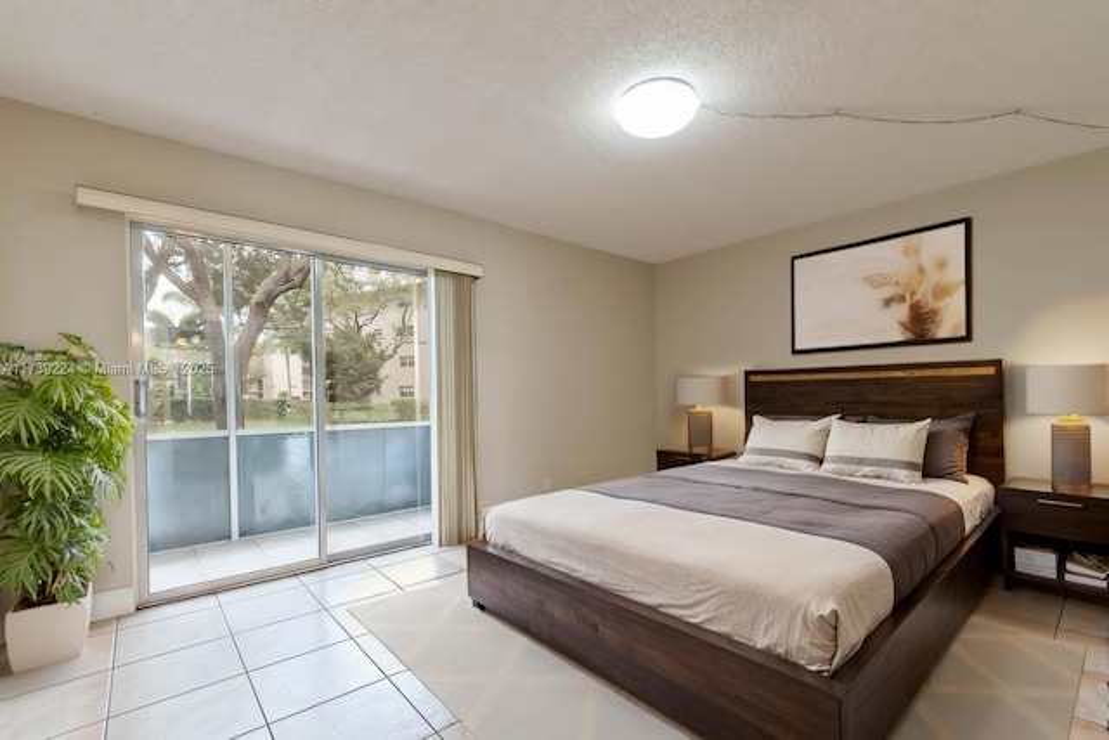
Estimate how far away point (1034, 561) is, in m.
2.79
